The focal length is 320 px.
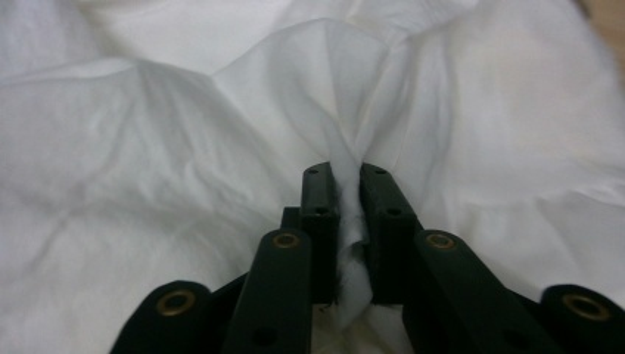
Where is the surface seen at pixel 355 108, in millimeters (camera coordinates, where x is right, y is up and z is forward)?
(22, 35, 163)

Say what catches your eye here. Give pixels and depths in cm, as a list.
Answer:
- cloth [148,133]: 16.9 cm

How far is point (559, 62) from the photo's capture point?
0.181 metres

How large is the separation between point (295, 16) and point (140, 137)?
4.65 inches

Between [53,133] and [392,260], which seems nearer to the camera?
[392,260]

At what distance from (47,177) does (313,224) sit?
156 mm

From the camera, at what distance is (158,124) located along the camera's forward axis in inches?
6.74

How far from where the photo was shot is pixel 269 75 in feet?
0.583

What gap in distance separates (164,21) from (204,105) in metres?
0.079

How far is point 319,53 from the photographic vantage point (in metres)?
0.176

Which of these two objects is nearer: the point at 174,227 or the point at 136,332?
the point at 136,332

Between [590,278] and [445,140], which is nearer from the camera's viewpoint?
[590,278]

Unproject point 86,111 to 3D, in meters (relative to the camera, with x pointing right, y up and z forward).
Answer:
(-0.125, 0.036, 0.176)

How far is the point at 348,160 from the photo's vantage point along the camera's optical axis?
0.128 metres

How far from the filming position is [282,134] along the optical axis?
0.545ft

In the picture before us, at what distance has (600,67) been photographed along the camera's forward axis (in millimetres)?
175

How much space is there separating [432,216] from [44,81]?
0.737ft

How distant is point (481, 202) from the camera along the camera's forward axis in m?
0.146
